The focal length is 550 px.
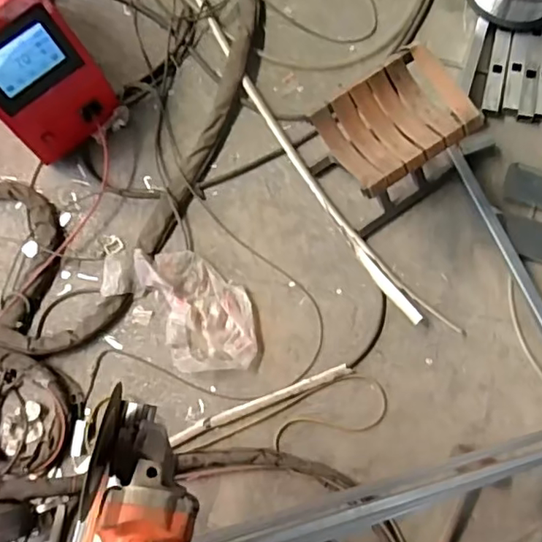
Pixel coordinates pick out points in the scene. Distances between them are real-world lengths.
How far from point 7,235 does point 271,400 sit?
797mm

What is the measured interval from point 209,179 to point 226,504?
31.34 inches

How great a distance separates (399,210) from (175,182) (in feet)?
1.865

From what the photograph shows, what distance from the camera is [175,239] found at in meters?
1.420

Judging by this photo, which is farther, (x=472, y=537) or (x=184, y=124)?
(x=184, y=124)

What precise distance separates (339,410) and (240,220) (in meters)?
0.534

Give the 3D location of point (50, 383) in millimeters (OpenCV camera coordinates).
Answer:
(-514, 267, 1348)

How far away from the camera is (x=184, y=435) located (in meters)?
1.301

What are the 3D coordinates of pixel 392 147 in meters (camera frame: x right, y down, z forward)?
(0.269, -0.269, 1.207)

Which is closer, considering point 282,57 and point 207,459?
point 207,459

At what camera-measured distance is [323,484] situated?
1.210 m

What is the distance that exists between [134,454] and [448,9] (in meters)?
1.523

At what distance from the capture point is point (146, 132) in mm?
1521

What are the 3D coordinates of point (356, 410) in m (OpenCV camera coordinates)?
(0.203, 0.332, 1.283)

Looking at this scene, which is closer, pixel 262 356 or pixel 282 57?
pixel 262 356

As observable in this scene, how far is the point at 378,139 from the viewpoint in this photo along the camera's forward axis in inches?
47.89

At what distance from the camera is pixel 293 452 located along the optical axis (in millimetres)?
1278

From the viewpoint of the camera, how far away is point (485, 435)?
1242mm

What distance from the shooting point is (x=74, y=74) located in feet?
4.478

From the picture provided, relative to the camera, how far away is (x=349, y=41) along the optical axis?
153.2 centimetres

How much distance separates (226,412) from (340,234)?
1.698ft
